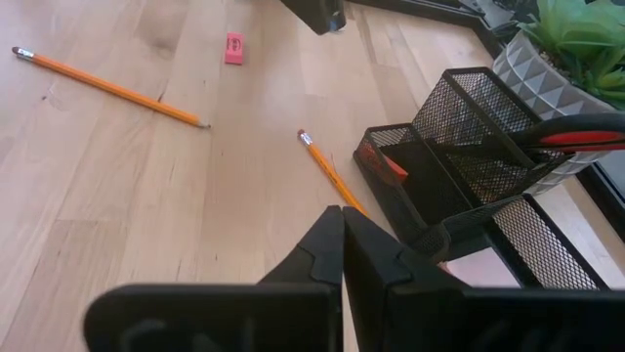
How far is the surface at (357, 287) from me, looking through this camera? Answer in a sentence.
=> The surface at (357, 287) is at a depth of 3.2 inches.
Tell me the distance from the viewpoint to the surface at (161, 269). Answer in a sentence.
=> Looking through the camera, the surface at (161, 269) is about 8.3 inches away.
am i right that the surface at (604, 240) is further from camera than the surface at (38, 95)
Answer yes or no.
=> Yes.
What's the z-distance of the surface at (286, 183) from the camera? Answer in a sentence.
=> From the viewpoint of this photo, the surface at (286, 183) is 10.8 inches away.
how far is the surface at (610, 229) from the surface at (357, 287) in real life
Answer in a sentence.
=> The 3D distance between the surface at (357, 287) and the surface at (610, 229) comes to 16.2 inches.
Compute the depth of the surface at (610, 229) in camera coordinates. Answer in a sentence.
=> The surface at (610, 229) sits 13.5 inches from the camera.
Depth reading at the surface at (578, 32)? Answer in a sentence.
=> The image puts the surface at (578, 32) at a depth of 9.6 inches.
